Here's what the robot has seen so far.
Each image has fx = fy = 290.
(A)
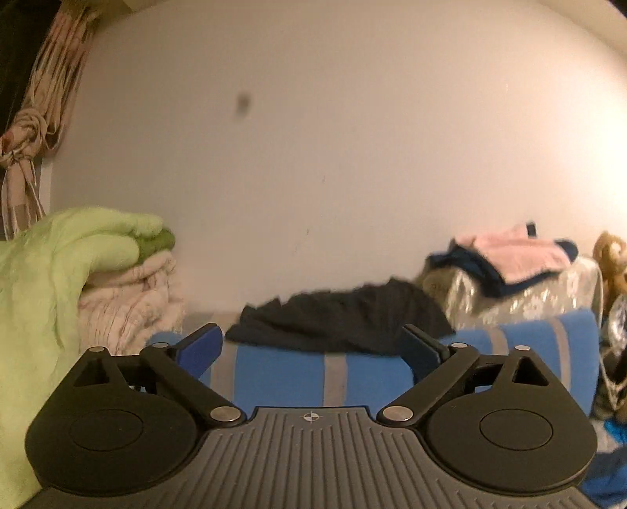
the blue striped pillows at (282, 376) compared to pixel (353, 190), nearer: the blue striped pillows at (282, 376)
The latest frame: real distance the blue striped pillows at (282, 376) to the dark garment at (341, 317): 174 millimeters
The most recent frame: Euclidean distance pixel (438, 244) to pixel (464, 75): 622 millimeters
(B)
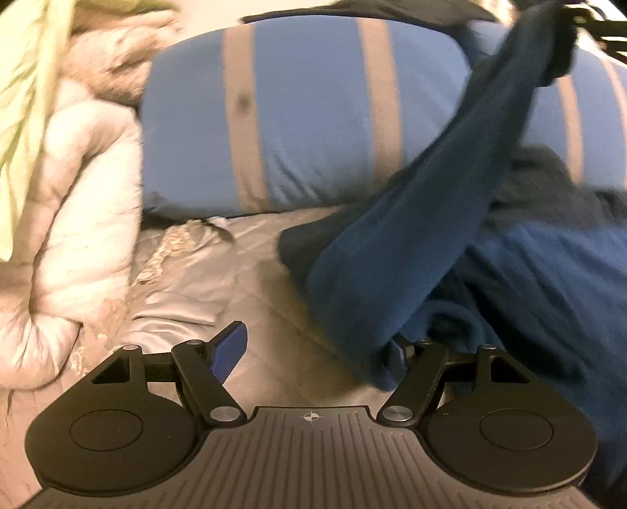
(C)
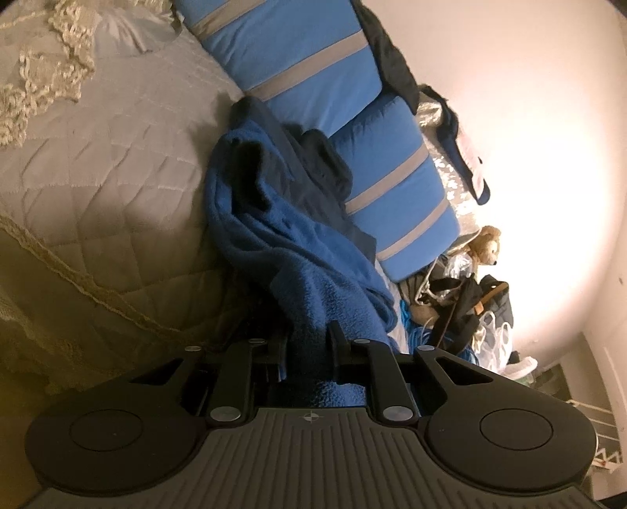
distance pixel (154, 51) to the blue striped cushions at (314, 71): 334 millimeters
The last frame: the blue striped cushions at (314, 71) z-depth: 504 millimeters
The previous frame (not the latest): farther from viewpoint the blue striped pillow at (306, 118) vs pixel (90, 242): the blue striped pillow at (306, 118)
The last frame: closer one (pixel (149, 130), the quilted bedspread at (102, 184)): the quilted bedspread at (102, 184)
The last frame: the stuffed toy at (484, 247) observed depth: 1223 millimeters
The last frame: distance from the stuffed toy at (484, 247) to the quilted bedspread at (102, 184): 1434 millimeters
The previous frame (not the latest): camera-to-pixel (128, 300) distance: 288 millimeters
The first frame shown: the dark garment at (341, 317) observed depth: 595 millimeters
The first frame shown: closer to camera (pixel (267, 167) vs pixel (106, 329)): pixel (106, 329)
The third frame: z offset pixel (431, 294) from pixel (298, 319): 850 millimeters
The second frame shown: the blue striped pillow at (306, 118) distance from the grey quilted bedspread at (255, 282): 234 millimeters
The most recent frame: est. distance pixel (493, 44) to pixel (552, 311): 2171 millimeters
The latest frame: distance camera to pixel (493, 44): 696 millimeters
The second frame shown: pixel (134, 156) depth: 346 millimeters
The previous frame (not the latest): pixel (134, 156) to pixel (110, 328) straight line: 249 millimeters
